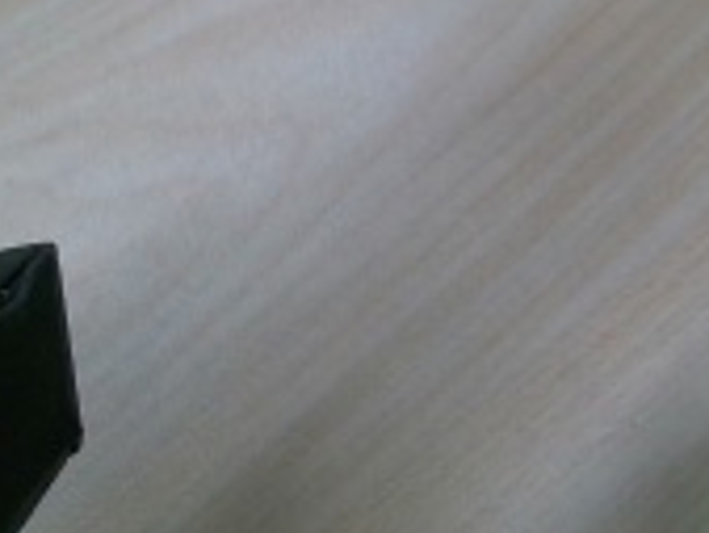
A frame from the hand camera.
How far is the point at <618, 81> from where the picture was taken? Report lengths in millimetres. Answer in a sentence.
Answer: I'd estimate 136 millimetres.
does the point at <228, 23> sit further than 200 millimetres away from the lens
Reply YES or NO.
Answer: NO
What's the distance to the point at <274, 497> from the camera position? Report lengths in millimetres. Answer in a sentence.
Answer: The camera is 122 millimetres from the point at <274, 497>.
